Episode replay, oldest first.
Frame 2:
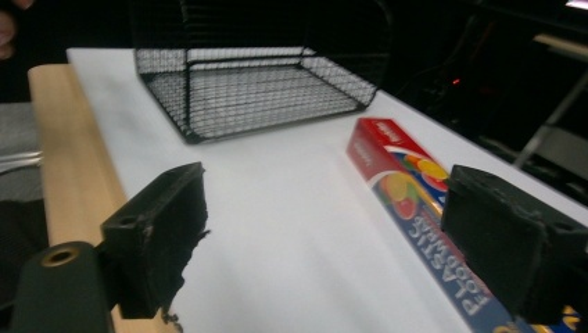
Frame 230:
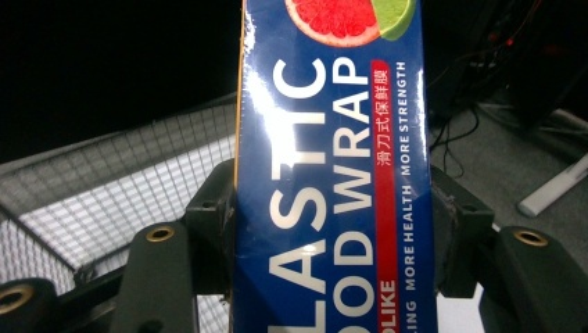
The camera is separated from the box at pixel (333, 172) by 73 millimetres.
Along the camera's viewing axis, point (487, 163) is 1388 millimetres out.
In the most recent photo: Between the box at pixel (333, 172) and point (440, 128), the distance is 1680 millimetres.
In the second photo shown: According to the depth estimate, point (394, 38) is 81 millimetres from the camera.
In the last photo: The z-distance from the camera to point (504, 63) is 1558 millimetres.
